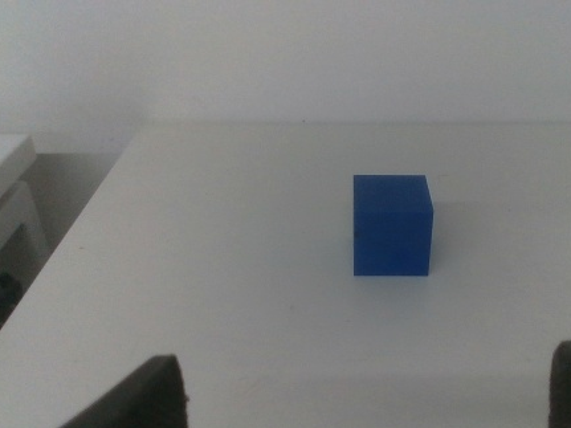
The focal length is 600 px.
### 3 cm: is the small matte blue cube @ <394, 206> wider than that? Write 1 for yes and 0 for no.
1

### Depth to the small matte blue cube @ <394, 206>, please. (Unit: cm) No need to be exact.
37 cm.

